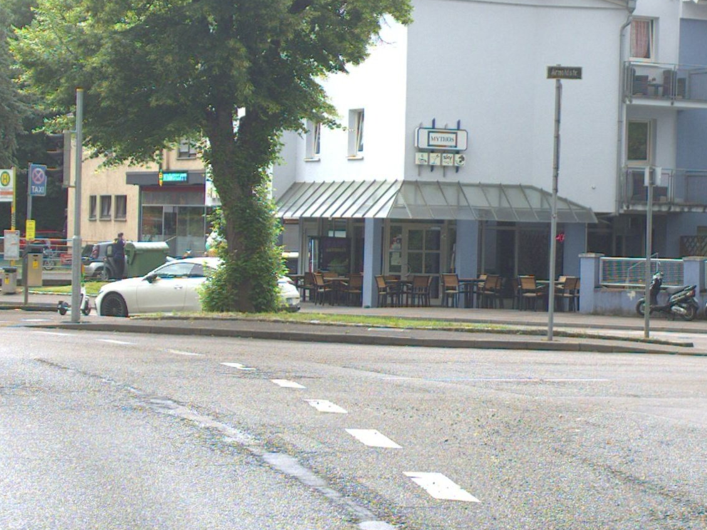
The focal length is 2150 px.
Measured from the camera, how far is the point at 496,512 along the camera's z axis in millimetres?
11927

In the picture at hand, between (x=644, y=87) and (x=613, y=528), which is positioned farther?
(x=644, y=87)

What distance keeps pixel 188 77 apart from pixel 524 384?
17069mm

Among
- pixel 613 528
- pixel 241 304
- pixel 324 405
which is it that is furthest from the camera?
pixel 241 304

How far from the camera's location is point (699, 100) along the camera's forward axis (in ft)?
193

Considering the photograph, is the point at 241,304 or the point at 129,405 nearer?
the point at 129,405

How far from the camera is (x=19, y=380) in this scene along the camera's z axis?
21.6 meters

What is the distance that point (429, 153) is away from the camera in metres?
56.5

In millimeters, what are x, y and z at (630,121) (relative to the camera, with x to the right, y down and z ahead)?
(7524, -3864, 58245)

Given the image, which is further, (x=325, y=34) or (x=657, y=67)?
(x=657, y=67)

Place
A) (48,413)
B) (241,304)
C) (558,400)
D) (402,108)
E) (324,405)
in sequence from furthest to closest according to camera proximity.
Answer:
(402,108)
(241,304)
(558,400)
(324,405)
(48,413)

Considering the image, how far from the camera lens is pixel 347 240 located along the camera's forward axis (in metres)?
63.3

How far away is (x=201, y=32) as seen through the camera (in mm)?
37373

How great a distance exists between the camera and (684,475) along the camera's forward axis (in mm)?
14407

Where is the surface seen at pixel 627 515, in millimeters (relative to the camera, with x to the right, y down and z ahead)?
(1535, 1396, 12020)

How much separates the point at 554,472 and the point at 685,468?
114 cm

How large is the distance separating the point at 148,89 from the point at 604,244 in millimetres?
23792

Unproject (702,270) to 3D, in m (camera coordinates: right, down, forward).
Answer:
(8.19, 0.13, 50.35)

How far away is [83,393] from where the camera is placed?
2018 cm

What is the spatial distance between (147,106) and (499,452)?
959 inches

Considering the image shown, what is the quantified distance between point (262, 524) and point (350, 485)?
1.70 metres

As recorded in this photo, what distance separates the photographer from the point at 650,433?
1768cm

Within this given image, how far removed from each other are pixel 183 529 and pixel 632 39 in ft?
159
